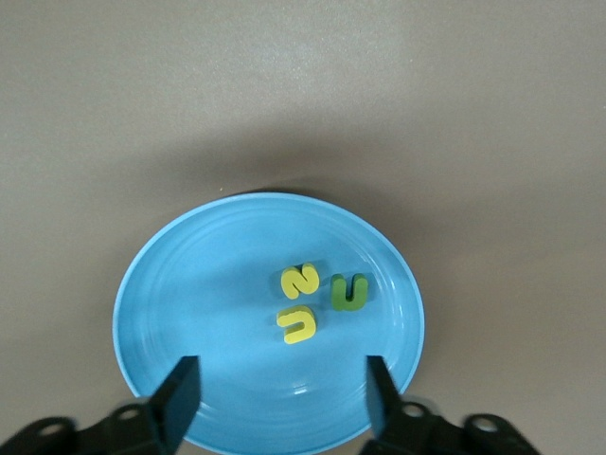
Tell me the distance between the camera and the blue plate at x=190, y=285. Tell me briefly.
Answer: About 240mm from the camera.
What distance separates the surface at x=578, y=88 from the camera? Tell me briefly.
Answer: 220mm.
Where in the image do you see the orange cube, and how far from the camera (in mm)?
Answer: I can't find the orange cube in this picture.
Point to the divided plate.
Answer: There isn't a divided plate in this view.
